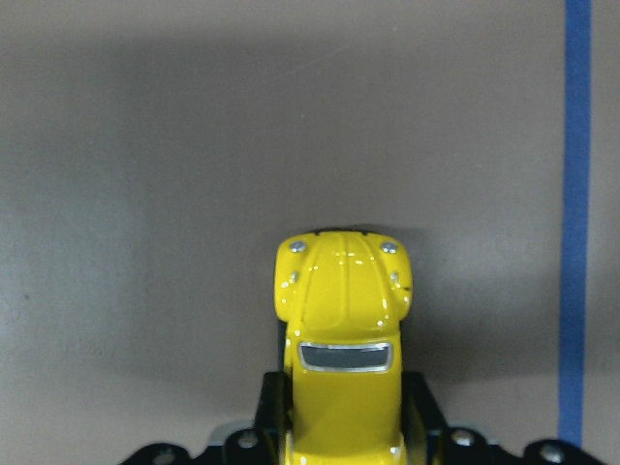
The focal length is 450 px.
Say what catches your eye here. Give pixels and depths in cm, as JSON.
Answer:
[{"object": "car", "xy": [343, 311], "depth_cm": 14.3}]

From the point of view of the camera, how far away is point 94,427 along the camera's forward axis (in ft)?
0.58

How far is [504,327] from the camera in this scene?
177 millimetres

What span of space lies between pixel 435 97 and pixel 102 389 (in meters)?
0.17

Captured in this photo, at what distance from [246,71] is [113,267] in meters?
0.09

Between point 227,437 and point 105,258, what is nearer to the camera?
point 227,437

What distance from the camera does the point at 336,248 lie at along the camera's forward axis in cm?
15.3

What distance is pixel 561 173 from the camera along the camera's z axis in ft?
0.57

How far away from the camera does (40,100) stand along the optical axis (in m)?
0.17

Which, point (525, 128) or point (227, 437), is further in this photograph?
point (525, 128)

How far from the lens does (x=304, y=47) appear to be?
0.17 metres

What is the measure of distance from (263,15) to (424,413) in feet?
0.48

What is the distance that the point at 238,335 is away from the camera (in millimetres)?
175

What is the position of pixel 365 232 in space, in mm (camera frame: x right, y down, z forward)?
(20, 0, 173)

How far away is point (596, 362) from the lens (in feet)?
0.59

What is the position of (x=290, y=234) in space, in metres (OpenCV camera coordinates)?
(-0.009, 0.001, 0.173)

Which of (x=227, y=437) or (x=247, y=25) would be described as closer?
(x=227, y=437)

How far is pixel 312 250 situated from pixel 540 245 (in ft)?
0.30
